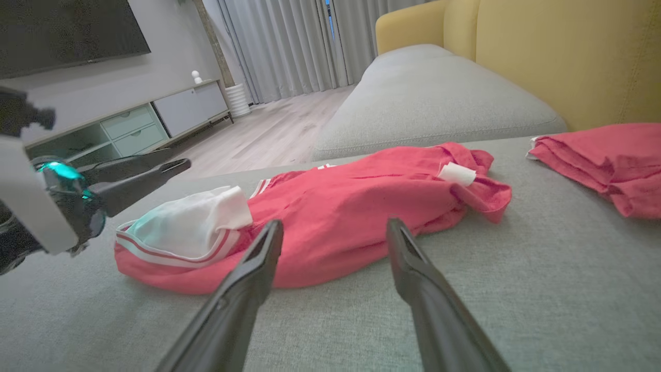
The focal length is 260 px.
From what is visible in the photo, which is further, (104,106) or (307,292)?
(104,106)

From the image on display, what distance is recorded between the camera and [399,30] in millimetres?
2293

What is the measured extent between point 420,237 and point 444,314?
15.8 centimetres

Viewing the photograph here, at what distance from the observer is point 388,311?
0.17 meters

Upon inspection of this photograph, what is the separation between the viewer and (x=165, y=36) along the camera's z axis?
2.56 meters

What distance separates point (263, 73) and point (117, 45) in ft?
6.16

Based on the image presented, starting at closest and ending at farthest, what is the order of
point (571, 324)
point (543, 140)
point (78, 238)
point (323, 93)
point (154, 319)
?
point (571, 324)
point (78, 238)
point (154, 319)
point (543, 140)
point (323, 93)

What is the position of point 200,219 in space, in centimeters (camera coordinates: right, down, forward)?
(-11.6, 1.1, 22.6)

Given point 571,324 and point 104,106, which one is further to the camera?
point 104,106

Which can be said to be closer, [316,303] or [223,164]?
[316,303]

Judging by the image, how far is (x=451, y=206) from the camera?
0.652ft

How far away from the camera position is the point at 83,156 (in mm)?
1790

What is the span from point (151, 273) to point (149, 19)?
3299 mm

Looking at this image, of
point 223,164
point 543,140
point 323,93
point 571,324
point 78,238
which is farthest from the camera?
point 323,93

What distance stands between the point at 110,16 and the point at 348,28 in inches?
95.99

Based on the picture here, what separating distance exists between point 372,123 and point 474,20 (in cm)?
116.0

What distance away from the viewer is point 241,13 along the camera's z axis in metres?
3.28

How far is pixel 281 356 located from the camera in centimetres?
16.5

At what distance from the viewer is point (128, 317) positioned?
0.733 feet

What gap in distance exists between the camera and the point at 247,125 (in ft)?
8.88

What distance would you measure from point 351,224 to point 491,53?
1.22 metres

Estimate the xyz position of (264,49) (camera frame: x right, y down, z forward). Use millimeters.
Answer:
(-911, -2164, 3474)

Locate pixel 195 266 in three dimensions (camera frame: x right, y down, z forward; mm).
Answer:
(-119, 53, 223)
